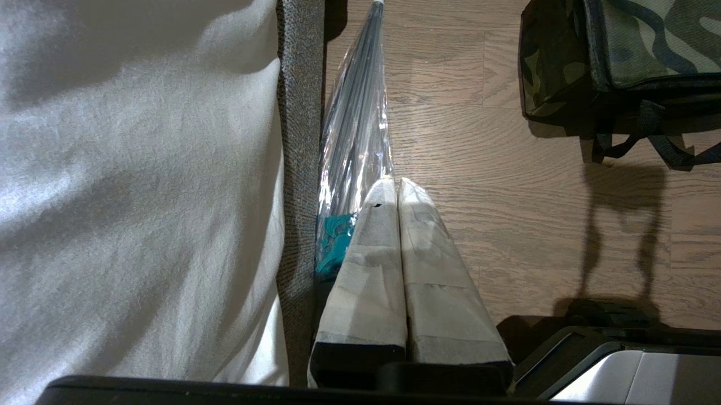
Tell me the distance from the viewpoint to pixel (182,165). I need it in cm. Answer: 13.6
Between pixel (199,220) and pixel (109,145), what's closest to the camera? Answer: pixel (109,145)
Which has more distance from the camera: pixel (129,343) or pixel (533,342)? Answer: pixel (533,342)
